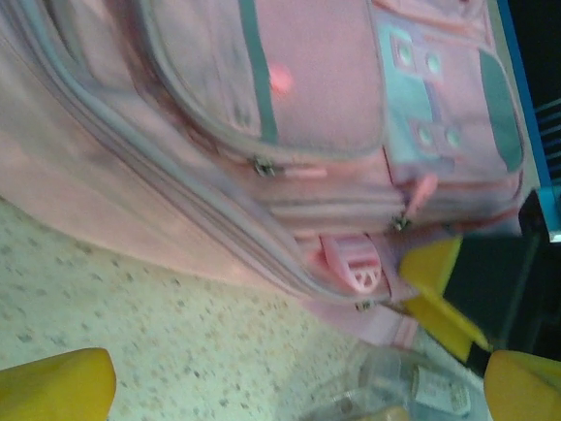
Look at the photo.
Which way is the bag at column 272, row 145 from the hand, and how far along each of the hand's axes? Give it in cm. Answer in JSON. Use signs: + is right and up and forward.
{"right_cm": -1.2, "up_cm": 3.0, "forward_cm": 10.1}

